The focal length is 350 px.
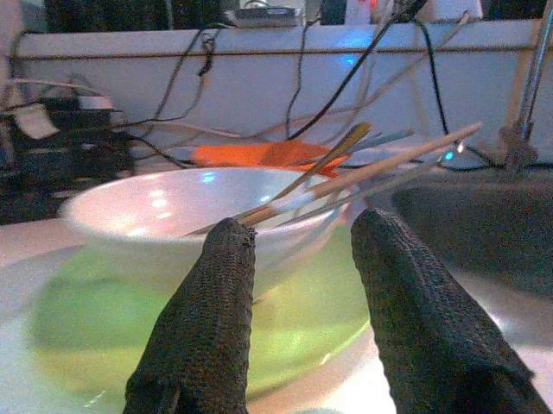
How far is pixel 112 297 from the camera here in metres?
0.210

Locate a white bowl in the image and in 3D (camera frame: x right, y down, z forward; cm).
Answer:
(165, 211), at (-8.3, 0.1, 25.6)

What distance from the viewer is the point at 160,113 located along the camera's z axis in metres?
0.612

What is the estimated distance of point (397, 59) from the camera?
0.542m

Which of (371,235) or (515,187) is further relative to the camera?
(515,187)

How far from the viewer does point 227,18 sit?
51.9 cm

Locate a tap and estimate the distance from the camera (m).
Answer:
(523, 129), 0.522 m

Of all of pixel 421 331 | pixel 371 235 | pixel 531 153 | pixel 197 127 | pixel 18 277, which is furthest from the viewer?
pixel 197 127

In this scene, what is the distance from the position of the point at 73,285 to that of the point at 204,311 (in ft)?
0.641

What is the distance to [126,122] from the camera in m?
0.622

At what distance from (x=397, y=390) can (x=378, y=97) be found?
558 mm

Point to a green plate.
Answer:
(139, 331)

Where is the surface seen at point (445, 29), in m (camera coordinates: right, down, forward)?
(0.243, -0.264, 0.504)

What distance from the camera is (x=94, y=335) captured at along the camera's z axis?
0.177 metres

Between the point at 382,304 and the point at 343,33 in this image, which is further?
the point at 343,33

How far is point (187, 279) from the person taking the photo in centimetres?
7.5

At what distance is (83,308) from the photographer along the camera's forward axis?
19.8 centimetres

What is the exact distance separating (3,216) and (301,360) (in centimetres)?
36.4

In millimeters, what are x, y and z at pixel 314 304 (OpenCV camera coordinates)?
(21, 54, 199)

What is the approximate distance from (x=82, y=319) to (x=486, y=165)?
1.991 feet

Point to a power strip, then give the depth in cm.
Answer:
(52, 129), 51.5 cm
